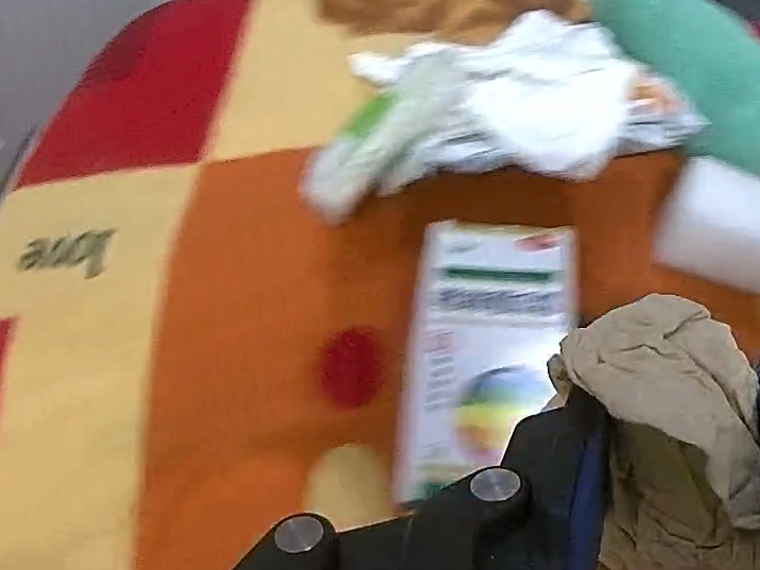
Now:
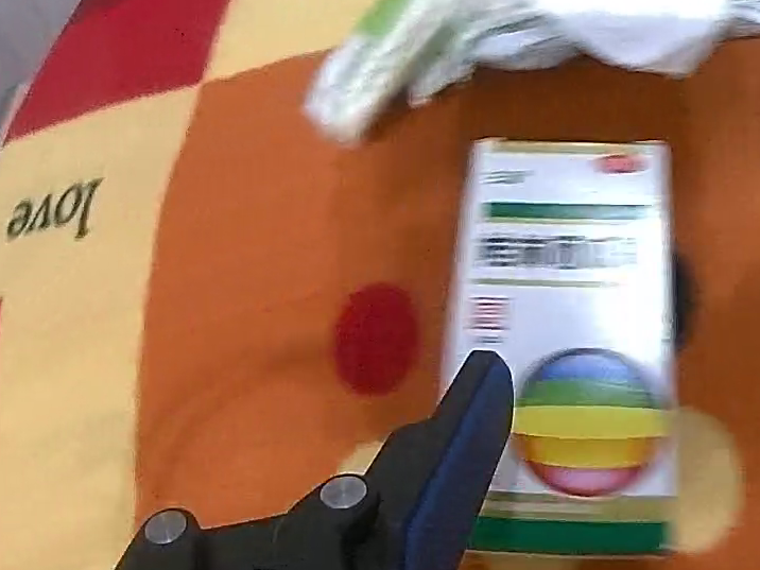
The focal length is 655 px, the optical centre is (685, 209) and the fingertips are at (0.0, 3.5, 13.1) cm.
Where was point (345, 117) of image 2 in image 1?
[333, 200]
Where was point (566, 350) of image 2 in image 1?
[495, 369]
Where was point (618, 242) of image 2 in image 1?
[538, 297]
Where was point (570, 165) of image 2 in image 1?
[504, 241]
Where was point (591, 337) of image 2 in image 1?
[516, 361]
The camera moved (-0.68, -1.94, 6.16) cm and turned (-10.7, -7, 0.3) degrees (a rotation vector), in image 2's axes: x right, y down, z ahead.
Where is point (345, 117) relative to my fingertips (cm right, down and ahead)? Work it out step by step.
Same point in image 1: (333, 200)
Lens distortion: too large to triangulate
Depth by eye ≈ 16.0 cm
Right of the camera ≈ -9.3 cm
Down from the camera ≈ -2.5 cm
From the fingertips = (right, down, depth) − fingertips = (-9.3, -2.5, 16.0) − (0.0, 3.5, 13.1) = (-9.3, -6.0, 2.9) cm
If I closed now, would that point be between the fingertips? no
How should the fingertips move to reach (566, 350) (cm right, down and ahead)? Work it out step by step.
Same point in image 1: (495, 369)
Lens distortion: small
Without the rotation = (495, 369) rotated by (10.7, 7, -0.3) degrees = (584, 242)
Disparity in y = 242 − 350 = -108 px
Pixels from centre = 242 − 209 = 33 px
Depth = (focal length × move down − pixels from centre × move ahead) / disparity = (655 × (-1.94) − 33 × 6.16) / (-108) = (-1270.7 − 203.28) / (-108) = -1473.98 / (-108) = 13.6 cm
Right of the camera = (x − centre x) × depth / focal length = (566 − 685) × 13.6 / 655 = -2.5 cm
Down from the camera = (y − centre y) × depth / focal length = (350 − 209) × 13.6 / 655 = 2.9 cm
From the fingertips = (right, down, depth) − fingertips = (-2.5, 2.9, 13.6) − (0.0, 3.5, 13.1) = (-2.5, -0.6, 0.5) cm
If I closed now, would that point be between the fingertips? maybe
